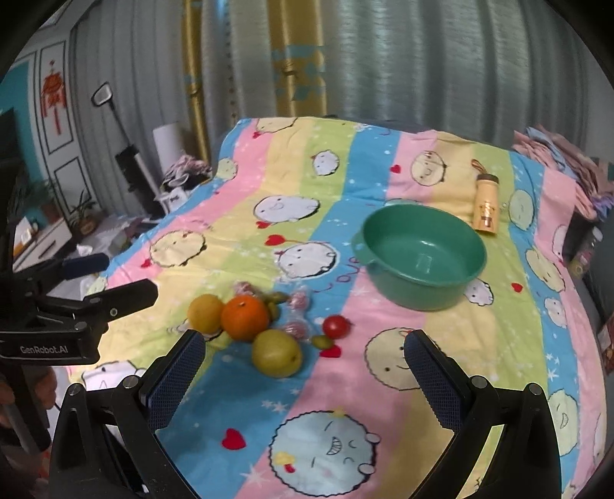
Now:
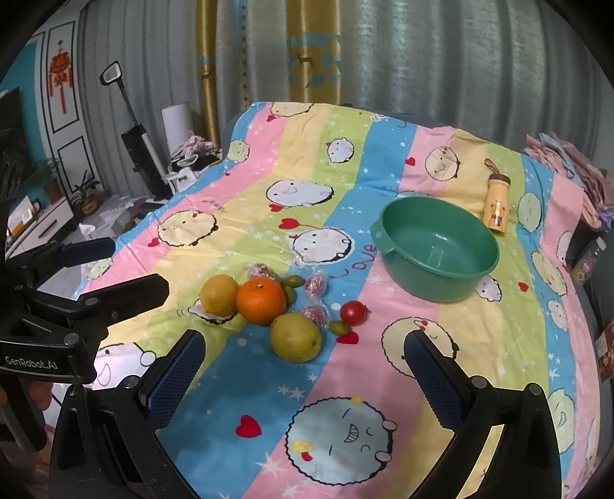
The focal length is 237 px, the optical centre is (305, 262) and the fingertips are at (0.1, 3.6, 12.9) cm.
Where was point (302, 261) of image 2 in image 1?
[287, 277]
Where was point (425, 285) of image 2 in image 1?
[411, 294]
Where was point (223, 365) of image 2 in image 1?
[210, 381]
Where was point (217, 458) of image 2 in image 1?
[204, 468]
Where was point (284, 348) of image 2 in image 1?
[265, 364]
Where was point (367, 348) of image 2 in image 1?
[350, 361]
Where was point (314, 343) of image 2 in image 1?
[294, 358]
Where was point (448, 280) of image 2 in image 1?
[433, 288]
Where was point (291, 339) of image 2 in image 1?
[271, 355]
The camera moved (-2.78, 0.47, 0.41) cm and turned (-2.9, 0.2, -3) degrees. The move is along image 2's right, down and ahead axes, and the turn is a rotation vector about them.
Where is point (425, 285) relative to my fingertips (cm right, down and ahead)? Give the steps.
In image 1: (411, 294)
Lens distortion: too large to triangulate
Estimated depth ≈ 28.5 cm
Right of the camera ≈ 16.0 cm
Down from the camera ≈ 3.0 cm
Offset = (right, down, depth) - fingertips = (16.0, 3.0, 28.5) - (0.1, 3.6, 12.9) = (15.9, -0.6, 15.6) cm
Would closing now pinch that exact spot? no
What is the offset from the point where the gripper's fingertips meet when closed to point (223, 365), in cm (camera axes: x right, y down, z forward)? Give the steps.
In image 1: (210, 381)
Lens distortion: too large to triangulate
Estimated depth ≈ 25.1 cm
Right of the camera ≈ -9.6 cm
Down from the camera ≈ 12.2 cm
Offset = (right, down, depth) - fingertips = (-9.6, 12.2, 25.1) - (0.1, 3.6, 12.9) = (-9.7, 8.6, 12.2) cm
Would closing now pinch that exact spot? no
